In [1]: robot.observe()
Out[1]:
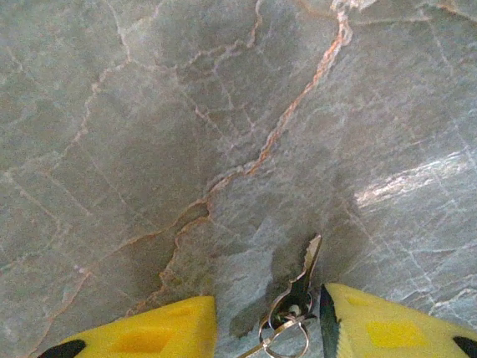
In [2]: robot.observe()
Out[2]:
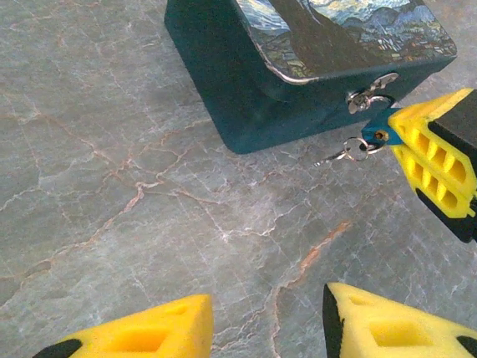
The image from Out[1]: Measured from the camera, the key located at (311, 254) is 9cm away.
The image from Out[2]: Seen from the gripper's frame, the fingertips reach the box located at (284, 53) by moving 1cm right, 6cm up and 10cm forward.
